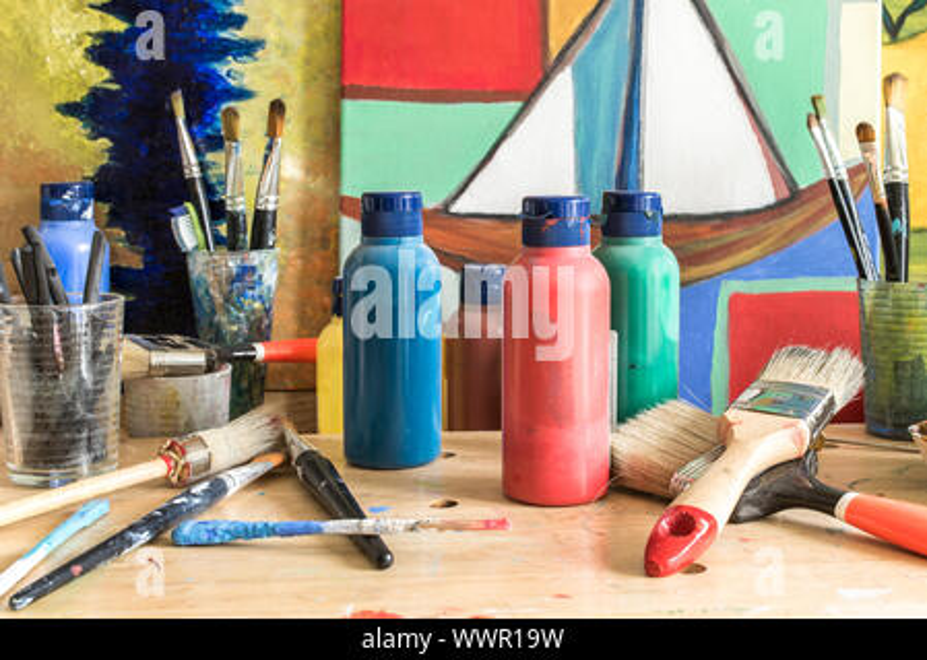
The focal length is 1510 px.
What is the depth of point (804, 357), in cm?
91.9
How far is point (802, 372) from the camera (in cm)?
90.2
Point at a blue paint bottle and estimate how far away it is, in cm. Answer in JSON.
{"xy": [393, 339], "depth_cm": 89.8}
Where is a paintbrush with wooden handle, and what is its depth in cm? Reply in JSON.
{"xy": [754, 446], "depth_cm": 81.3}
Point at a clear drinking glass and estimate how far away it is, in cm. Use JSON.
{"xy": [236, 310], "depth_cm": 104.4}
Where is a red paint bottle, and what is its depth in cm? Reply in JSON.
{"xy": [556, 357], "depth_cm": 82.7}
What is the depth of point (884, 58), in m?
1.129
